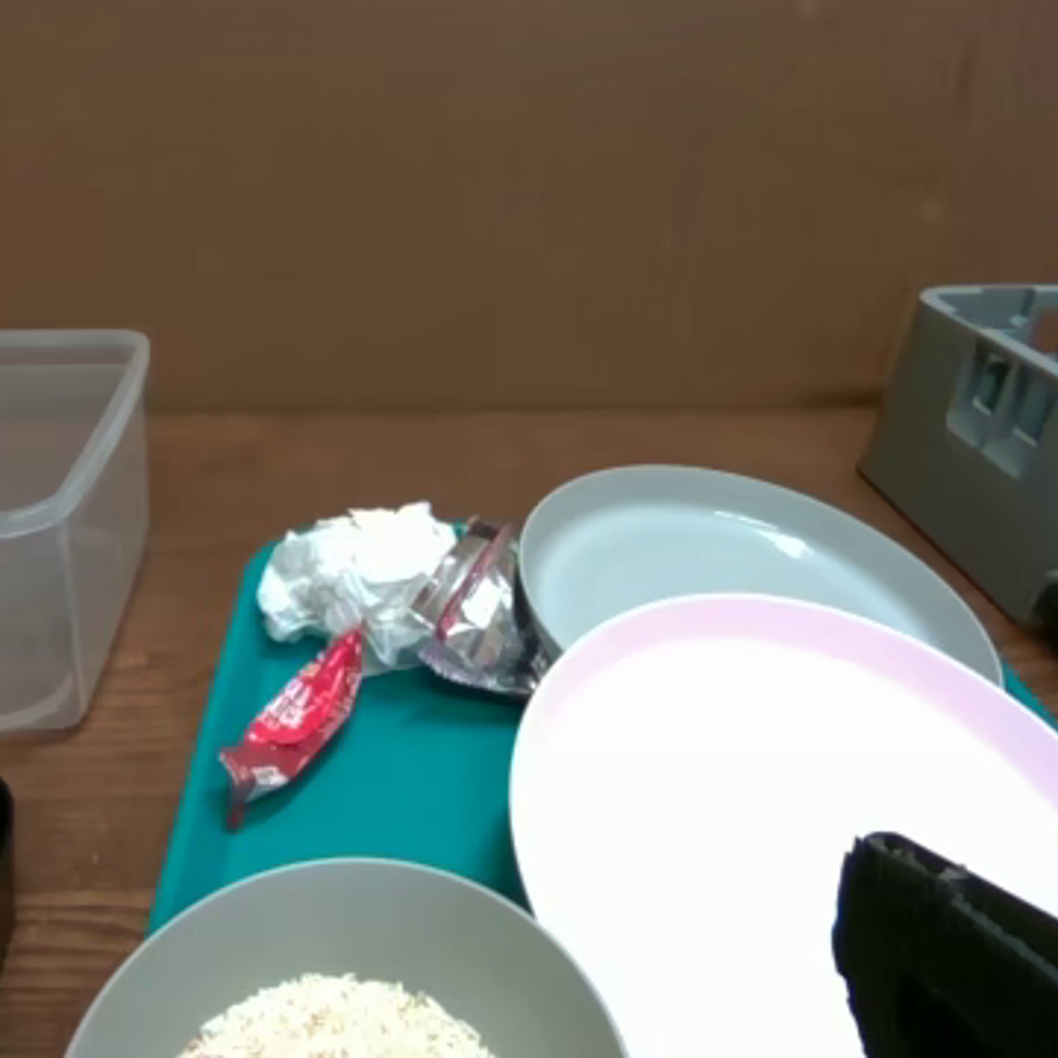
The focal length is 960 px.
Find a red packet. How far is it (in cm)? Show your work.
Position in the image: (289, 733)
Endpoints: (229, 793), (360, 662)
Size in the image = √((360 - 229)² + (793 - 662)²) = 185 px
Physical size ≈ 6.6 cm
Depth = focal length × physical size / size in the image = 960 × 6.6 / 185 = 34.2 cm
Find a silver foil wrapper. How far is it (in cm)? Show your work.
Position in the image: (480, 650)
Endpoints: (457, 546), (492, 691)
Size in the image = √((492 - 457)² + (691 - 546)²) = 149 px
Physical size ≈ 5.9 cm
Depth = focal length × physical size / size in the image = 960 × 5.9 / 149 = 38.0 cm
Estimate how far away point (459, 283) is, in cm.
58.9
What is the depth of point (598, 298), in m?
0.60
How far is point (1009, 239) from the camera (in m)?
0.58
